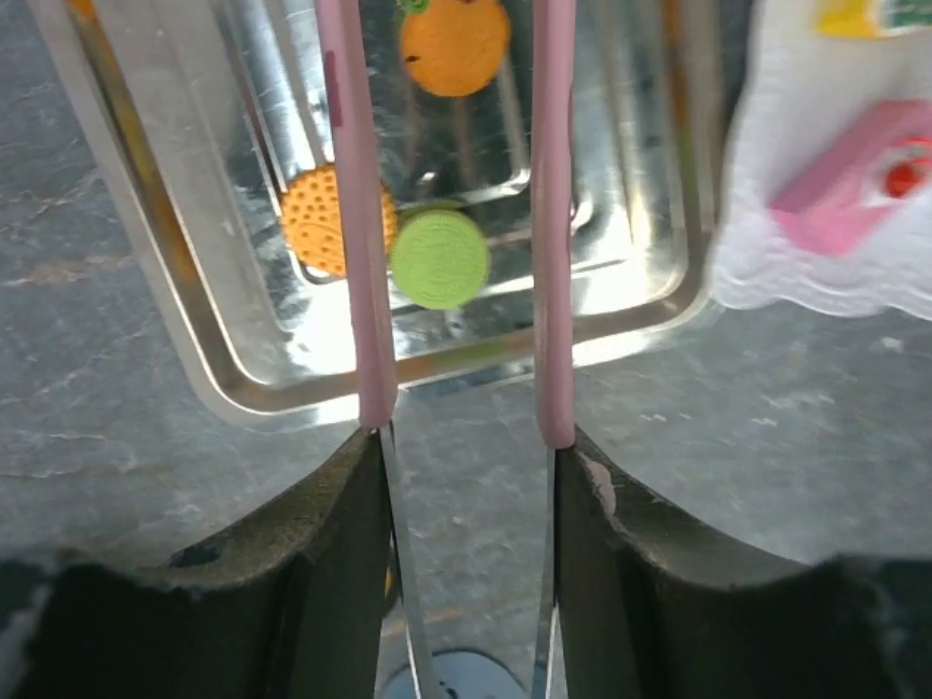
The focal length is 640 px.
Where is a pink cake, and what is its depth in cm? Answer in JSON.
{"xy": [892, 152], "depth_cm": 25.0}
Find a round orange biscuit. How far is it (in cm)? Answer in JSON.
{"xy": [453, 36], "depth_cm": 25.4}
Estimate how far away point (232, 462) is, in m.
0.328
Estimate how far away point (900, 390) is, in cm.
33.5
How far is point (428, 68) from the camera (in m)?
0.258
